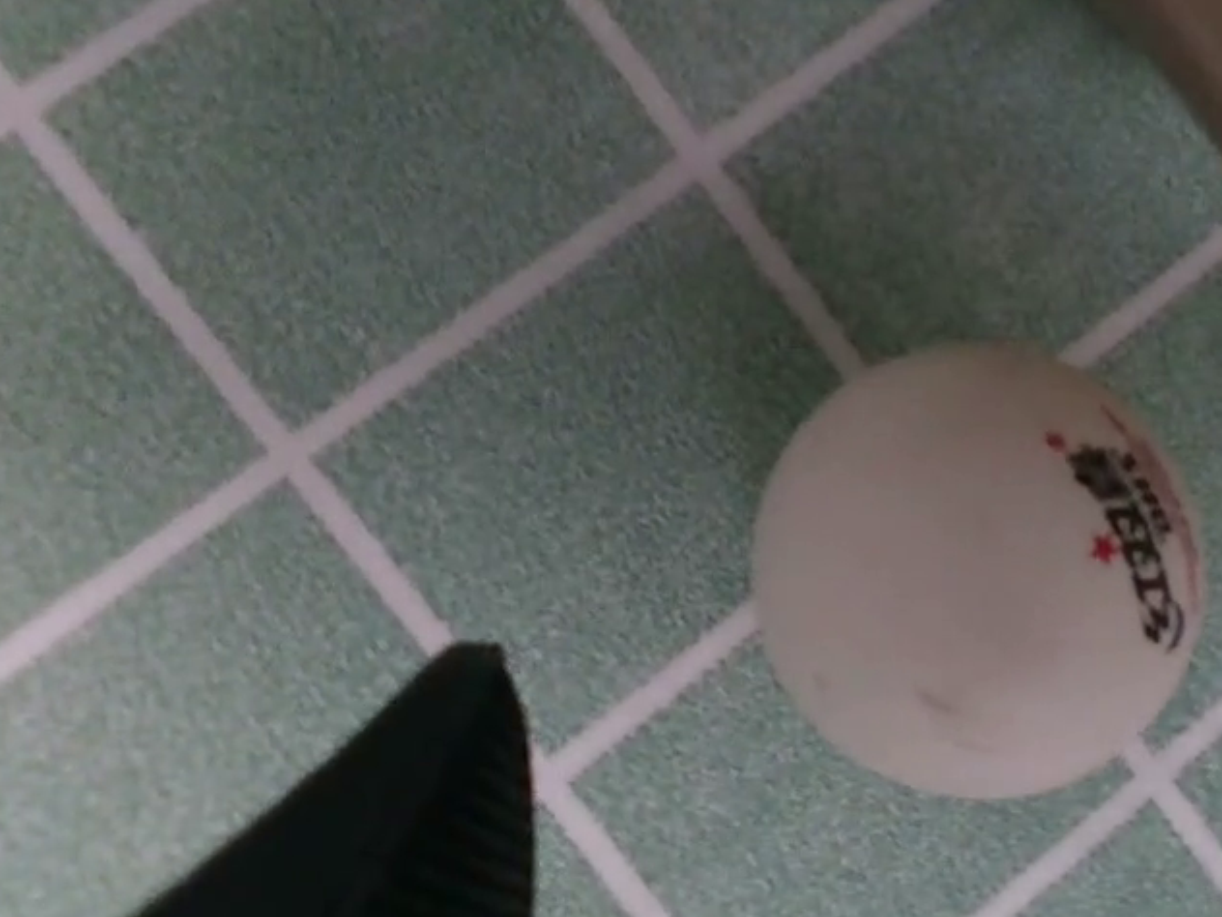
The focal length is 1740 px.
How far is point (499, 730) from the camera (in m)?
0.105
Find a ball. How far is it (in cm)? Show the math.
Location: (973, 565)
Opposite edges: (896, 358), (1053, 791)
Span in the image = √((1053 - 896)² + (791 - 358)²) = 461 px
Physical span ≈ 3.9 cm
Depth = focal length · physical span / span in the image = 1740 · 3.9 / 461 = 14.7 cm
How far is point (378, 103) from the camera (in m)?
0.167
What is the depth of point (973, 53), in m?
0.179
